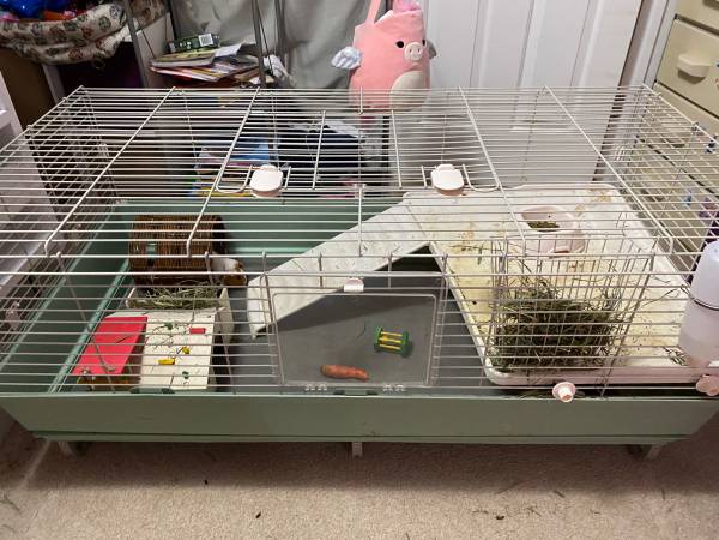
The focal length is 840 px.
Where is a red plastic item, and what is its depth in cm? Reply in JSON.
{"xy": [112, 346], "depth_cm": 145.2}
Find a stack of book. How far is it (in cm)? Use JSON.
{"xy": [207, 65], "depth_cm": 201.6}
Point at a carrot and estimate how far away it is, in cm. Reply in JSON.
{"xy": [343, 372], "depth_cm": 149.1}
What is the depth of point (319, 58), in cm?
218.2
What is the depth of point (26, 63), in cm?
185.5
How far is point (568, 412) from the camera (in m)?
1.36
